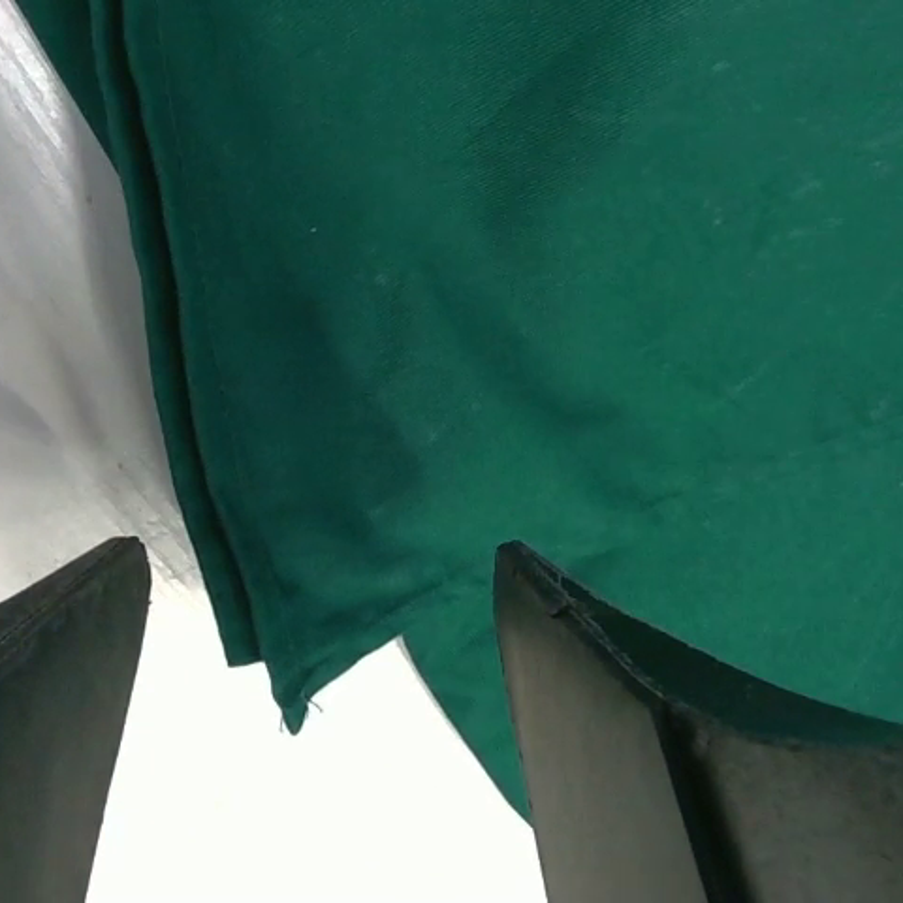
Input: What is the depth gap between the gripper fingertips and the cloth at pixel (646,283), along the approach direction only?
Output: Approximately 2.6 in.
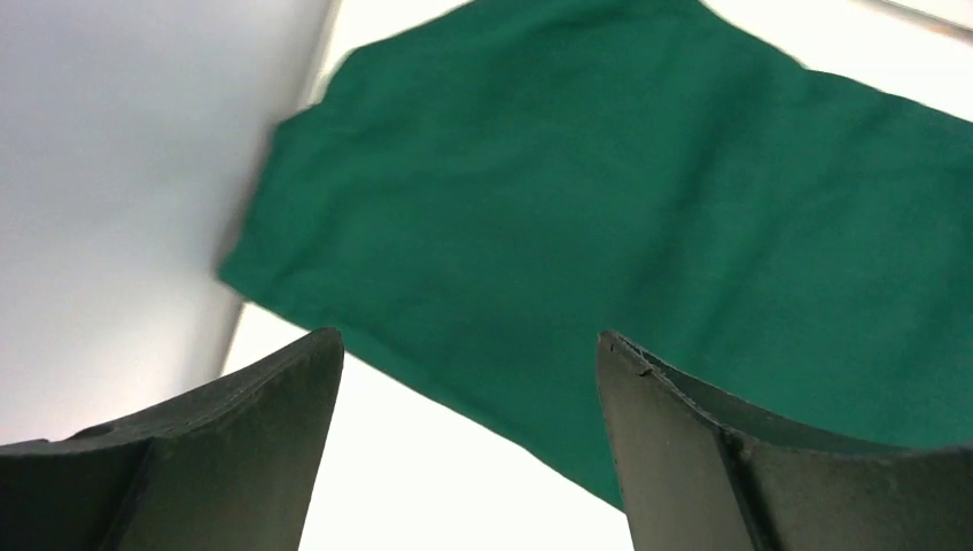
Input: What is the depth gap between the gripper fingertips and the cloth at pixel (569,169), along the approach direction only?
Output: Approximately 6.9 in.
